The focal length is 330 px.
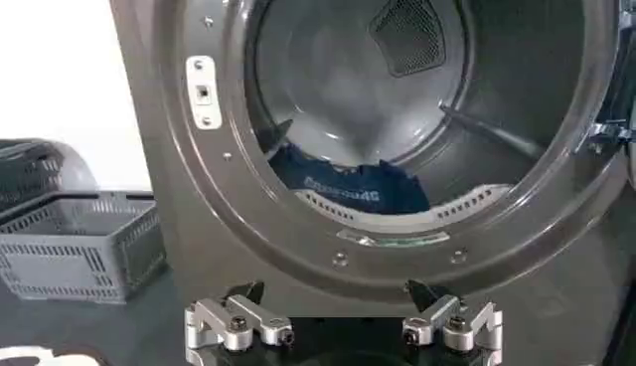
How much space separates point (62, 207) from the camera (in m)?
0.78

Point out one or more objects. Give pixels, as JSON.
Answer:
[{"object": "garment", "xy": [348, 187]}]
